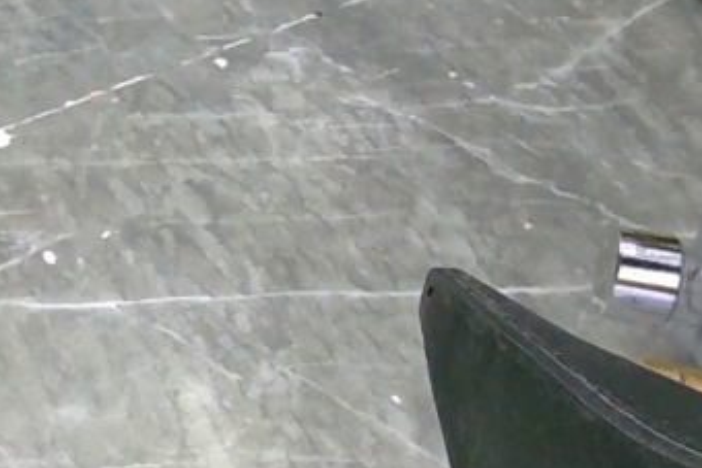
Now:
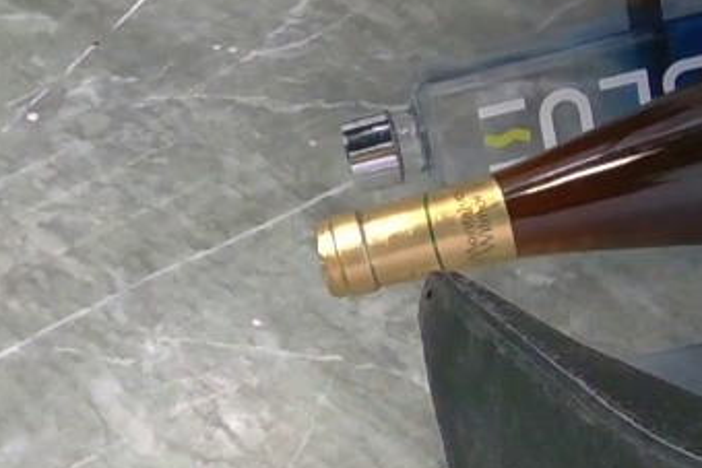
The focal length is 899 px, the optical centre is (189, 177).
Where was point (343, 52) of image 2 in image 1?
[595, 140]
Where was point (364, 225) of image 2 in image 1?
hidden
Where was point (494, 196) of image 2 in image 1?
out of view
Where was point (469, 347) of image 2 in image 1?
on the gripper
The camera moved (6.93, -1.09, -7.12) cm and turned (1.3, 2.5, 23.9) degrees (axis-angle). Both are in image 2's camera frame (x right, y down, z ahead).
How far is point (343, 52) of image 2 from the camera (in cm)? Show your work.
In image 1: (595, 140)
Lens distortion: small
With the camera's turn undone = (595, 140) rotated by (-1.3, -2.5, -23.9) degrees = (504, 10)
Disparity in x = 504 - 343 = 161 px
Pixels from centre = 504 - 189 = 315 px
Depth = (focal length * move right - pixels from centre * move ahead) / disparity = (899 * 6.93 - 315 * (-7.12)) / 161 = (6230.07 - (-2242.8)) / 161 = 8472.87 / 161 = 52.6 cm
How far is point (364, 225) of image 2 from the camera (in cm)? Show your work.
In image 1: hidden, so can't triangulate
Estimated depth ~ 30.1 cm
